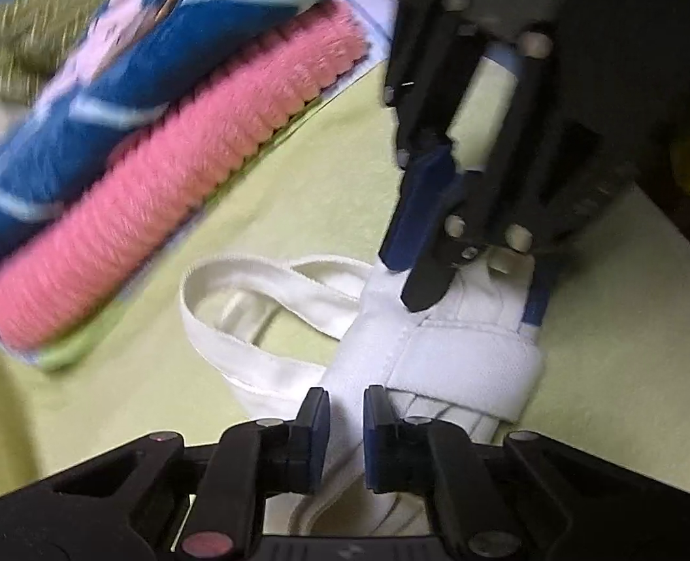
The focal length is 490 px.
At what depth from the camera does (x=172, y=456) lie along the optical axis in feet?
0.310

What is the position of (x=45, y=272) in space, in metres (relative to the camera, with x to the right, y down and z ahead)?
(-0.307, -0.010, 0.435)

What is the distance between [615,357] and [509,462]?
97 mm

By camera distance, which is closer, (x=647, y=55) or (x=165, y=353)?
(x=647, y=55)

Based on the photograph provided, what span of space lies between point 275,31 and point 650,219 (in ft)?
0.987

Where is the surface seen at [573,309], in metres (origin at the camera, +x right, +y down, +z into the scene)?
(0.094, 0.011, 0.186)

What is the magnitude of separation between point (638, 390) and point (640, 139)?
0.372ft

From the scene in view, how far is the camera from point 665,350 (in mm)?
156

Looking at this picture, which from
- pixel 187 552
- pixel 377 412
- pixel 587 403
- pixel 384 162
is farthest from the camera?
pixel 384 162

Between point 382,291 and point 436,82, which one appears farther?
point 382,291

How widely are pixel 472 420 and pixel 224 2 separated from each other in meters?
0.320

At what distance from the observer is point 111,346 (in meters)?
0.464

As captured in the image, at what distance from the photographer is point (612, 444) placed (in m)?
0.150

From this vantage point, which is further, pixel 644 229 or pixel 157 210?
pixel 157 210

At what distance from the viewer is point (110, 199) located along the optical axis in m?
0.401

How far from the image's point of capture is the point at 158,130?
382 mm

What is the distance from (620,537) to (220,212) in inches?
16.06

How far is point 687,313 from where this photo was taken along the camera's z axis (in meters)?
0.159

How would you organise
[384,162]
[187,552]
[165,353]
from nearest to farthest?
[187,552] → [384,162] → [165,353]

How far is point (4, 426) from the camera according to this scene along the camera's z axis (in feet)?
1.437

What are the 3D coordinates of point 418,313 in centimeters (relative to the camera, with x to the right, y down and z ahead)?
(2.7, 1.2, 17.9)

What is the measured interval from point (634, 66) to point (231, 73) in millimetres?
339

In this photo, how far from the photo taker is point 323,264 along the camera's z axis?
0.813 feet
